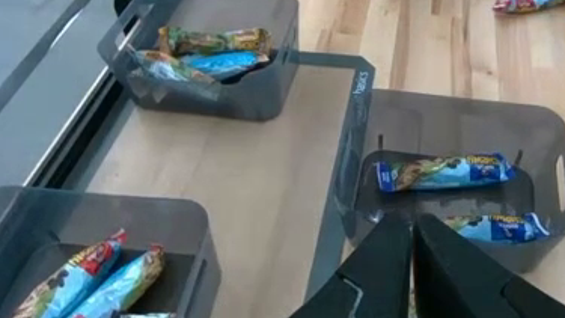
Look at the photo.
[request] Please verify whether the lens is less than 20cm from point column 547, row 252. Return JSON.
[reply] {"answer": false}
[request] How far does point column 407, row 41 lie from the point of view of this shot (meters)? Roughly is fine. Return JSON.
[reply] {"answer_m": 0.61}
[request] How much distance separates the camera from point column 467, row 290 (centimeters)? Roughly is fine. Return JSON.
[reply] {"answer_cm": 7}
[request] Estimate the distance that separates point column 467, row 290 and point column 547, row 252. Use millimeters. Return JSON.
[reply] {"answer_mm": 369}
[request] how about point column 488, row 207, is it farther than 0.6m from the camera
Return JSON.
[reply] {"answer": false}
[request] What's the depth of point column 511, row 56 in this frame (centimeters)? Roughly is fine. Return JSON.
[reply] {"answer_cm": 57}
